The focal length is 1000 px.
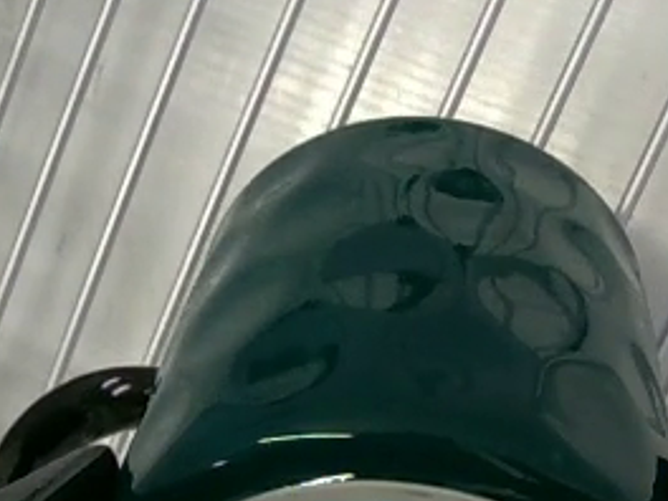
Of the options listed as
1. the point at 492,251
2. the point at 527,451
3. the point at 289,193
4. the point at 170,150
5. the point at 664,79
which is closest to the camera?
the point at 527,451

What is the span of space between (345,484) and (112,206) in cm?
21.9

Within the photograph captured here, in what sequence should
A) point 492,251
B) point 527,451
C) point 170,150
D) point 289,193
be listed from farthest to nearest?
1. point 170,150
2. point 289,193
3. point 492,251
4. point 527,451

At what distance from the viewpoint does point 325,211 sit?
152 mm

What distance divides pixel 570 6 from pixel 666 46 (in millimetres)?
29

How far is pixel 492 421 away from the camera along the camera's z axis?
11.4 cm

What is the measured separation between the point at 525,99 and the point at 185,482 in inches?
7.46

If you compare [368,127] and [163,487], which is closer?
[163,487]

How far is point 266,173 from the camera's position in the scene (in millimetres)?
177

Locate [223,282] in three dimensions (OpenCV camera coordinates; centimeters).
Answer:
(-1.6, 0.5, 14.9)

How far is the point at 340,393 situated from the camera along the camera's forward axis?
0.119 meters

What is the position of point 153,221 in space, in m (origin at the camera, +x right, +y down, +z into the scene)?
(-0.055, -0.008, 0.314)

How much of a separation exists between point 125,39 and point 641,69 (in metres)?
0.154

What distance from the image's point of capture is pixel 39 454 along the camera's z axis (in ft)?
0.607

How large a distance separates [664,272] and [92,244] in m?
0.174

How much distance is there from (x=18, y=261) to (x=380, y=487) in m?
0.237

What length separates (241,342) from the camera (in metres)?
0.133

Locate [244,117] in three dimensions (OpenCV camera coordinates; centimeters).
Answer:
(-2.6, -3.9, 30.3)

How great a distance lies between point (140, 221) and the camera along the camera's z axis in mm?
316

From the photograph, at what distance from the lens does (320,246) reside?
5.69 inches

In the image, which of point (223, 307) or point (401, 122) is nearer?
point (223, 307)

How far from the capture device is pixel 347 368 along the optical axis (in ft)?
0.399

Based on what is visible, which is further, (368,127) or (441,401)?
(368,127)
